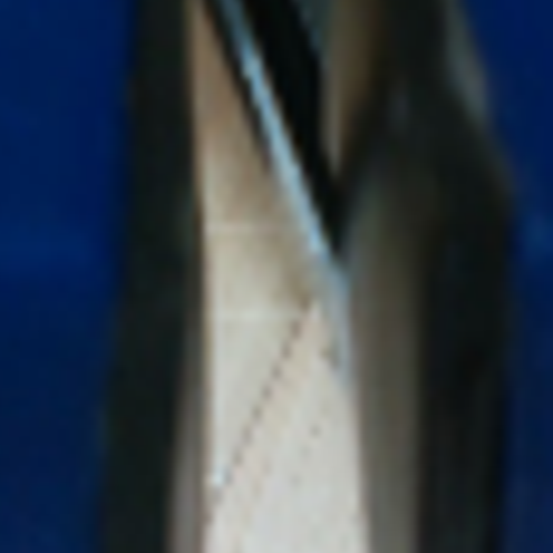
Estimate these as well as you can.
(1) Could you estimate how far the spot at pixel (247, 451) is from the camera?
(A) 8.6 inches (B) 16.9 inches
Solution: (A)
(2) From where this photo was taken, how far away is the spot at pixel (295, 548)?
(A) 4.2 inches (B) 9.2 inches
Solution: (B)
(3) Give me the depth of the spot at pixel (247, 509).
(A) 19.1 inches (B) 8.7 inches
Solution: (B)
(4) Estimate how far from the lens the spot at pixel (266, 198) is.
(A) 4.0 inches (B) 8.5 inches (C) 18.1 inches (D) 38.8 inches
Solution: (B)
